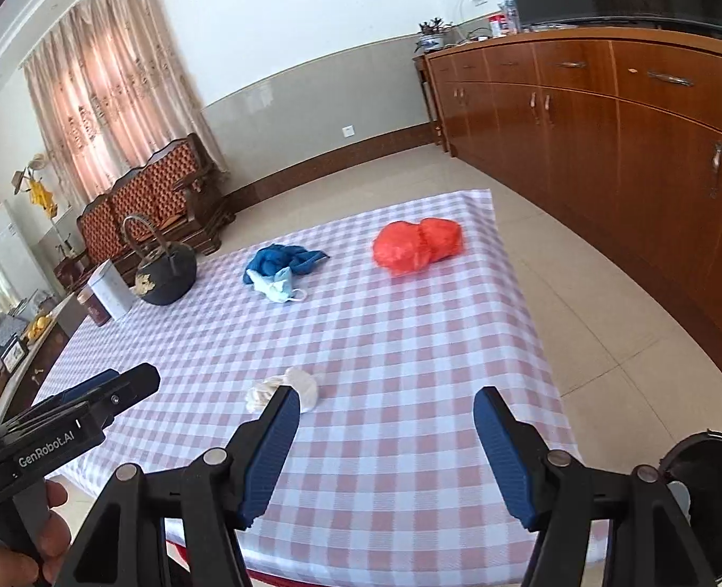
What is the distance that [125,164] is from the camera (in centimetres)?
221.2

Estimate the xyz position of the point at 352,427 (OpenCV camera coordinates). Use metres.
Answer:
(-0.008, 0.106, 0.245)

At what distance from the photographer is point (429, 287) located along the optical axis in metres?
0.348

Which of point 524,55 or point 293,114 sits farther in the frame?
point 293,114

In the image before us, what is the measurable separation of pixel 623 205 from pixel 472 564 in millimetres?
1002

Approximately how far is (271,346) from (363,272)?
0.147 meters

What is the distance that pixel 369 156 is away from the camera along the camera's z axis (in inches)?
100.50

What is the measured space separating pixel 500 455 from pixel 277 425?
0.067 metres

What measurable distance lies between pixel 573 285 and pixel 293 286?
33.50 inches

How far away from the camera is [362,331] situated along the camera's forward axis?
1.084 ft

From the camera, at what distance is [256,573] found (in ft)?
0.632

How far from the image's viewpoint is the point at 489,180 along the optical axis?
63.37 inches

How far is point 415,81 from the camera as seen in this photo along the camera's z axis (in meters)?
2.199

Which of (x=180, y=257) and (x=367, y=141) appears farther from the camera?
(x=367, y=141)

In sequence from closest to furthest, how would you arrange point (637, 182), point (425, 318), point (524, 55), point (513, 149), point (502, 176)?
point (425, 318), point (637, 182), point (524, 55), point (513, 149), point (502, 176)

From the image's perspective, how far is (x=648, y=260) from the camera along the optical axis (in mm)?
666

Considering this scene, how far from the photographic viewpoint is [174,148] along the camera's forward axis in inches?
84.87

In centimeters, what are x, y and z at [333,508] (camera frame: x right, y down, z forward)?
(-2.2, 15.0, 19.4)

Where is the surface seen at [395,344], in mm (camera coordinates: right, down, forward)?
(32, 48, 300)

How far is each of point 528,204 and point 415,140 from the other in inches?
59.76

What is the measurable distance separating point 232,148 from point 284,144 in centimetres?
44.4

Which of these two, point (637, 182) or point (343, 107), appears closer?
point (637, 182)

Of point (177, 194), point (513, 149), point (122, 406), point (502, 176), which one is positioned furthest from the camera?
point (177, 194)
